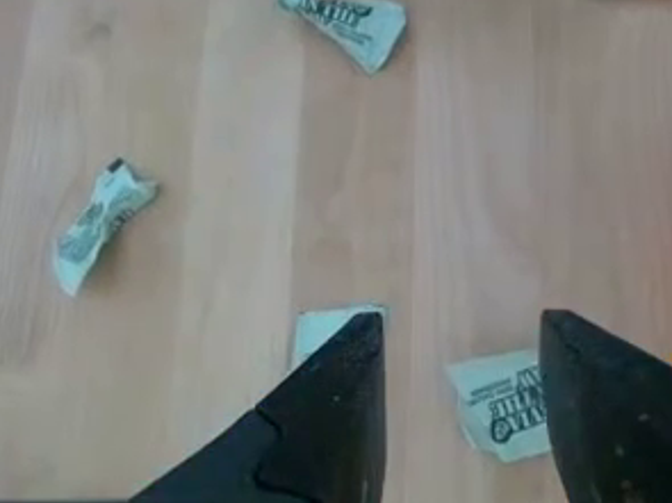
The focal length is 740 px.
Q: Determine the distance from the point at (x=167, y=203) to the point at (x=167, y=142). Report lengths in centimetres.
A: 2.7
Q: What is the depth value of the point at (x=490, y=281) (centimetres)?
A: 26.1
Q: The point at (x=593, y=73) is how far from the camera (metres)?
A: 0.264
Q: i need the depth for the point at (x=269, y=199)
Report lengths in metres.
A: 0.296
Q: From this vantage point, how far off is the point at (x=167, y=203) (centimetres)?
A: 31.0
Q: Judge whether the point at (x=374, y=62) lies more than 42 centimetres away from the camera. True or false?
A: False
